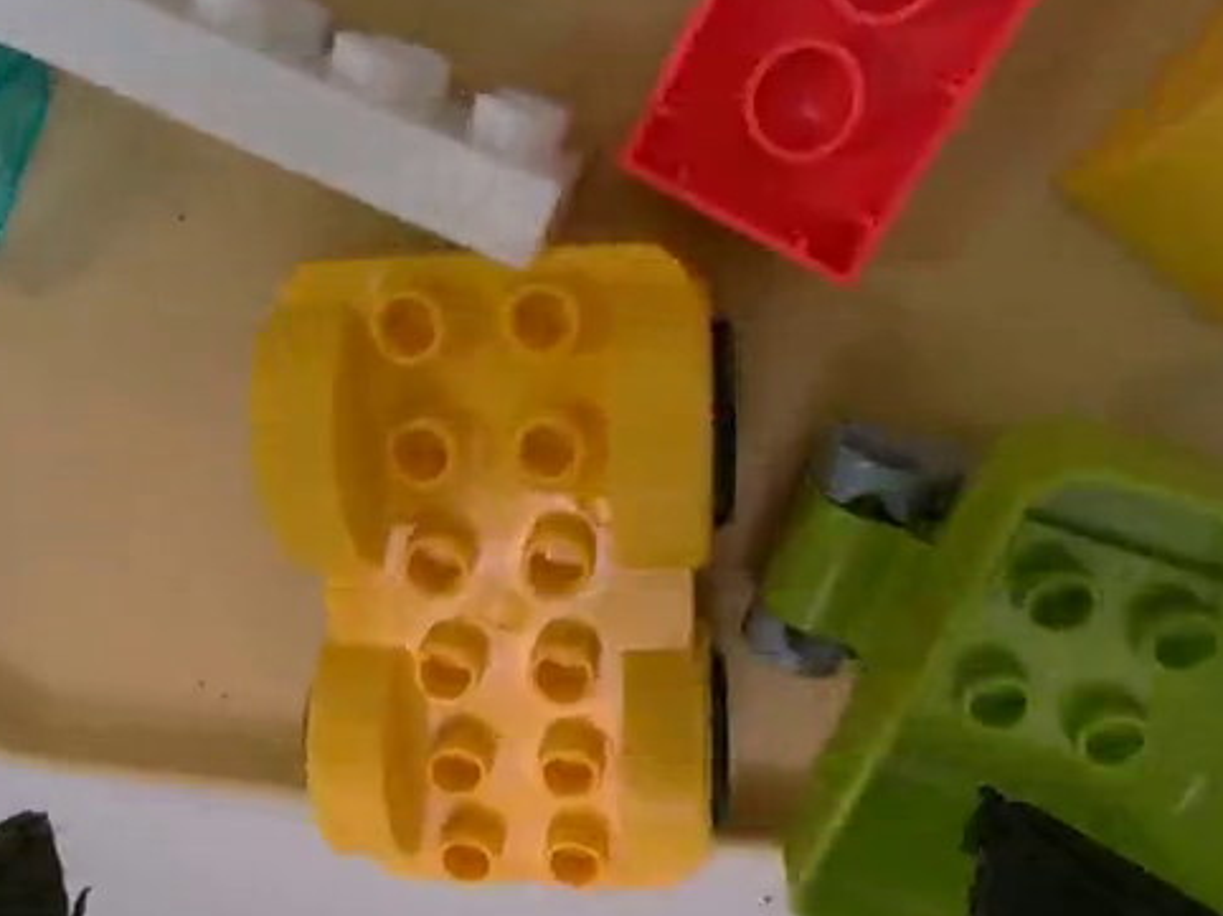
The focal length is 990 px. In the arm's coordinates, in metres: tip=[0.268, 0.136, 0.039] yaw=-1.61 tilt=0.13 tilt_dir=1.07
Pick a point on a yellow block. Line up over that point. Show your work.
Yellow block: at (485, 437)
Where the gripper would land: (556, 642)
Offset right in the image ≈ -0.009 m
Offset up in the image ≈ 0.028 m
Image right, in the arm's axes = (cos(yaw), sin(yaw)) = (cos(-1.61), sin(-1.61)) = (-0.039, -0.999)
Image up, in the arm's axes = (-sin(yaw), cos(yaw)) = (0.999, -0.039)
Move = offset right × image right + offset up × image up = -0.009 × (-0.039, -0.999) + 0.028 × (0.999, -0.039) = (0.028, 0.008) m
New position = tip + move = (0.268, 0.136) + (0.028, 0.008) = (0.296, 0.144) m
Distance to move = √(0.028² + 0.008²) = 0.029 m
Lined up to begin with (within 0.02 m)? 0.029 ≥ 0.02, so no
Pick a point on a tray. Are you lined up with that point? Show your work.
Tray: at (46, 551)
Where the gripper would land: (556, 642)
Offset right in the image ≈ -0.090 m
Offset up in the image ≈ -0.004 m
Image right, in the arm's axes = (cos(yaw), sin(yaw)) = (cos(-1.61), sin(-1.61)) = (-0.039, -0.999)
Image up, in the arm's axes = (-sin(yaw), cos(yaw)) = (0.999, -0.039)
Move = offset right × image right + offset up × image up = -0.090 × (-0.039, -0.999) + (-0.004) × (0.999, -0.039) = (0.000, 0.090) m
New position = tip + move = (0.268, 0.136) + (0.000, 0.090) = (0.268, 0.226) m
Distance to move = √(0.000² + 0.090²) = 0.090 m
Lined up (within 0.02 m)? 0.090 ≥ 0.02, so no
